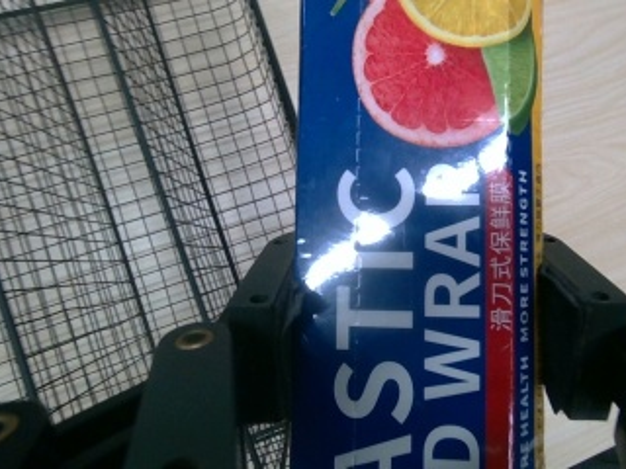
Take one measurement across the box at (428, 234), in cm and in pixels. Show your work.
True span ≈ 4.7 cm
Endpoints: (296, 234), (540, 234)
Apparent span = 540 - 296 = 244 px
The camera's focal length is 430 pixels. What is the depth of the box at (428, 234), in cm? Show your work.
Depth = focal length · true span / apparent span = 430 · 4.7 / 244 = 8.3 cm
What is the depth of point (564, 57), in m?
0.39
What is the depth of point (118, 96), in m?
0.32
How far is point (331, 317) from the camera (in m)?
0.08
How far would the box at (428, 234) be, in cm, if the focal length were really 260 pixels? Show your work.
Depth = focal length · true span / apparent span = 260 · 4.7 / 244 = 5.0 cm
